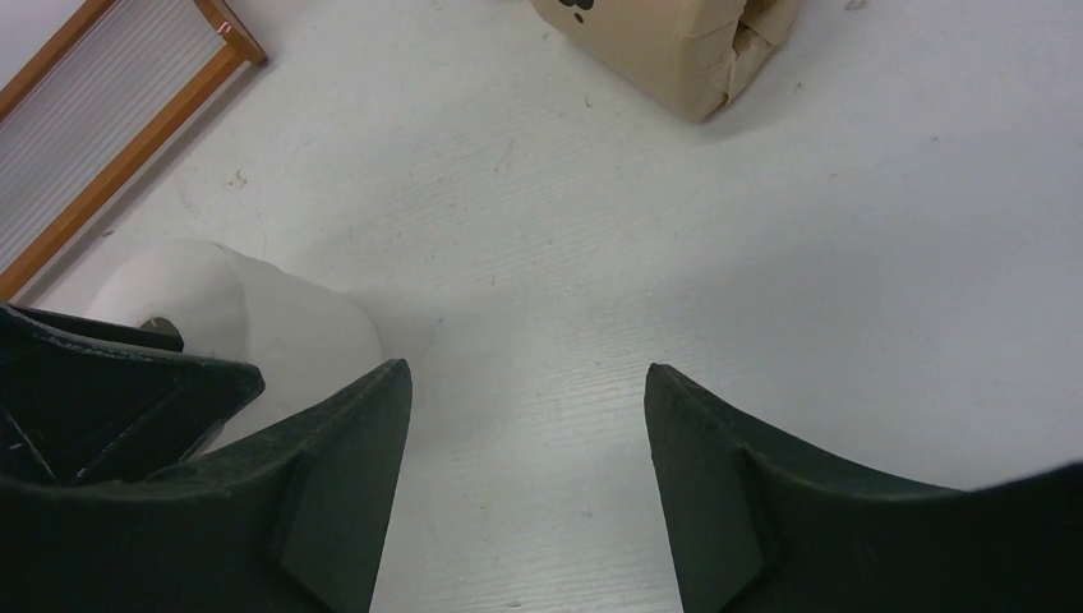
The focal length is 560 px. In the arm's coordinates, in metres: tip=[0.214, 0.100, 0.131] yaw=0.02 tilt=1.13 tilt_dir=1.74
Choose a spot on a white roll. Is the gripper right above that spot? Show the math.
White roll: at (249, 313)
Spot straight below the gripper: (613, 403)
Gap right in the picture ≈ -0.135 m
Gap up in the picture ≈ 0.035 m
Picture right, in the arm's axes = (cos(yaw), sin(yaw)) = (cos(0.02), sin(0.02)) = (1.000, 0.020)
Picture up, in the arm's axes = (-sin(yaw), cos(yaw)) = (-0.020, 1.000)
Move = gap right * picture right + gap up * picture up = -0.135 * (1.000, 0.020) + 0.035 * (-0.020, 1.000) = (-0.136, 0.032) m
Target = tip + move = (0.214, 0.100) + (-0.136, 0.032) = (0.078, 0.132) m
Distance to move = sqrt((-0.136)^2 + 0.032^2) = 0.140 m
Lined up (within 0.02 m)? 0.140 >= 0.02, so no
